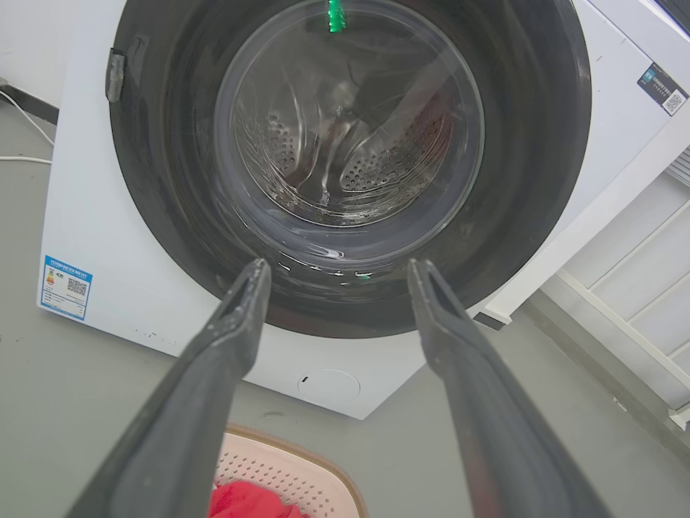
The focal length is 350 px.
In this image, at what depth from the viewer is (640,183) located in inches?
39.48

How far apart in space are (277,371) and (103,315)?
11.96 inches

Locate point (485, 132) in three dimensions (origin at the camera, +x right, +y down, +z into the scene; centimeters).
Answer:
(15.3, -13.9, 37.5)

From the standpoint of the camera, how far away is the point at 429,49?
1.139ft

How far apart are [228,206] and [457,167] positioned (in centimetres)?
28.7

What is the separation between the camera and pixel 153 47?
32.8 cm

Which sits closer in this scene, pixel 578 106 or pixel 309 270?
pixel 578 106

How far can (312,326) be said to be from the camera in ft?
1.643

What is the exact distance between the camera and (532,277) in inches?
50.02

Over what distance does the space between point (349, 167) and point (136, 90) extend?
25.6 centimetres

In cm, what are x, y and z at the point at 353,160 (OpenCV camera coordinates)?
(1.1, -13.2, 46.5)

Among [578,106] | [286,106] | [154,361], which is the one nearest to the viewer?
[578,106]

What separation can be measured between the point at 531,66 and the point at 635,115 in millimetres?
173

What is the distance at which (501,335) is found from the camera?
1431 millimetres

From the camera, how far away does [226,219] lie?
0.443 metres

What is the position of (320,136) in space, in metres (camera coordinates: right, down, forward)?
(-0.032, -0.159, 0.449)

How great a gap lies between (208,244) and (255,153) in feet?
0.431

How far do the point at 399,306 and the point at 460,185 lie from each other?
6.98 inches

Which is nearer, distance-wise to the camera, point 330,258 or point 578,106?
point 578,106

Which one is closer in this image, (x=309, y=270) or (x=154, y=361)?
(x=309, y=270)

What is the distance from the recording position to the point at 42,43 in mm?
853

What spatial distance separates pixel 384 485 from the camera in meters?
0.672

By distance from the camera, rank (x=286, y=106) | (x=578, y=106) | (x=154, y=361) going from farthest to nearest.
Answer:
1. (x=154, y=361)
2. (x=286, y=106)
3. (x=578, y=106)
